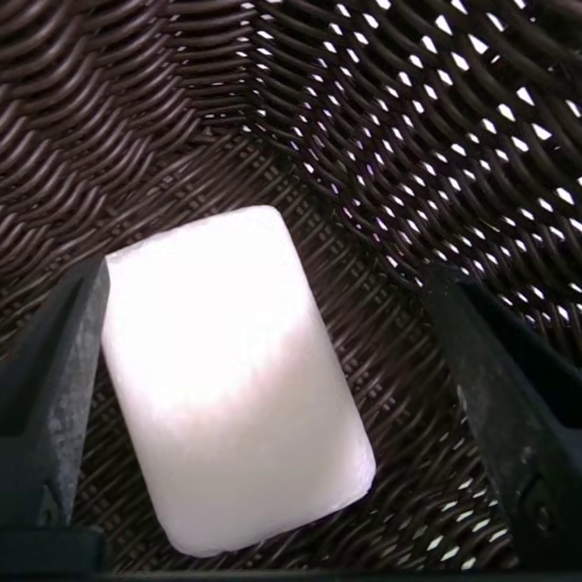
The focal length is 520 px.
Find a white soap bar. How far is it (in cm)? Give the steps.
Position in the image: (226, 374)
Edges: (169, 231), (283, 531)
Span in pixels = sqrt((283 - 169)^2 + (531 - 231)^2) = 321 px
True span: about 8.6 cm
Depth = focal length * true span / span in pixels = 520 * 8.6 / 321 = 13.9 cm
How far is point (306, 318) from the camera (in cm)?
14.5
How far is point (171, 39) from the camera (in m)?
0.14
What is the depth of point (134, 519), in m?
0.16
